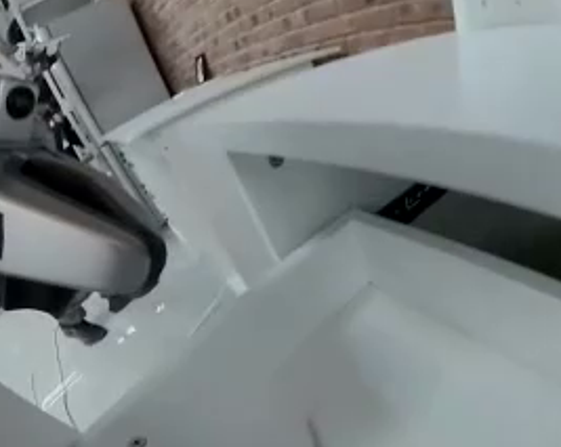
which one closer to camera, the drawer near <530, 387> or the point at <261, 173>? Answer: the drawer near <530, 387>
Under 70 centimetres from the camera, the point at <171, 332>? Answer: no
Give me the range from the camera to the point at <459, 424>. A rough figure will do. Say it as you would aloud. Answer: sixteen centimetres
Which is further into the scene, the point at <469, 210> or the point at <238, 53>? Answer: the point at <238, 53>
